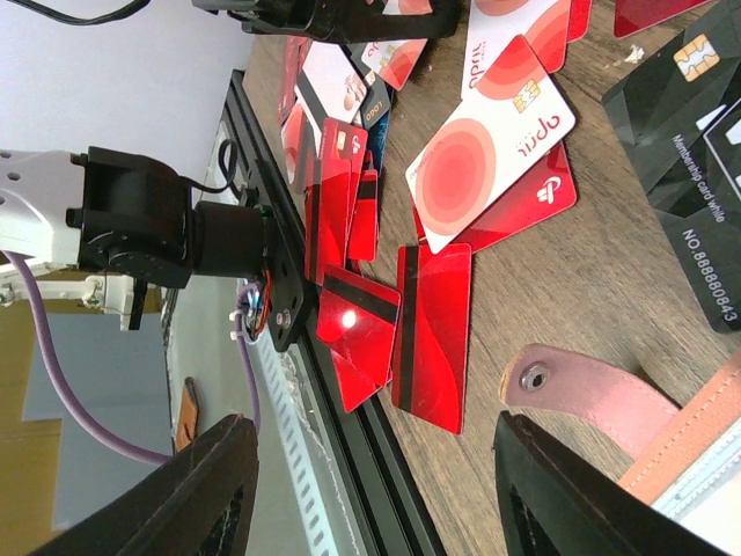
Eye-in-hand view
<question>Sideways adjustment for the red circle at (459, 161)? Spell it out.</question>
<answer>Four centimetres to the right.</answer>
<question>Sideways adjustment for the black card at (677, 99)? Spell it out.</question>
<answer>Nine centimetres to the right.</answer>
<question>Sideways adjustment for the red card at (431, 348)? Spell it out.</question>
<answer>Three centimetres to the right.</answer>
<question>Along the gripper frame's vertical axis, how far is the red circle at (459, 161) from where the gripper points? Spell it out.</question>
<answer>Three centimetres up.</answer>
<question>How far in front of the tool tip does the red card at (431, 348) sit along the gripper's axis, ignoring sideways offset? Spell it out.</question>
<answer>Eleven centimetres.</answer>
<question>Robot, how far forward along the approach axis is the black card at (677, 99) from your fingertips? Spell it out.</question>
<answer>Seven centimetres.</answer>
